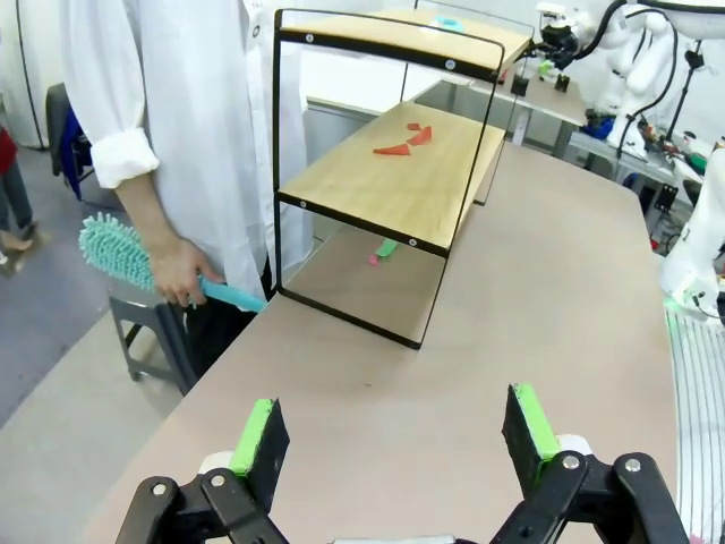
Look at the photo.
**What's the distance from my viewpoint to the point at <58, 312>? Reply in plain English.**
Somewhere near 1430 mm.

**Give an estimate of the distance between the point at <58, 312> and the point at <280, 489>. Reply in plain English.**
Around 1652 mm, point to point.

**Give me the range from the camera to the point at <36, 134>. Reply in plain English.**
It's 2442 mm away.

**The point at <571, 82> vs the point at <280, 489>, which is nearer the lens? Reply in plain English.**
Going with the point at <280, 489>.

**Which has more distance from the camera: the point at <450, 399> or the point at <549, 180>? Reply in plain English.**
I'd go with the point at <549, 180>.

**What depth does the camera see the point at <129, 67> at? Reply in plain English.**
I'd estimate 440 mm.

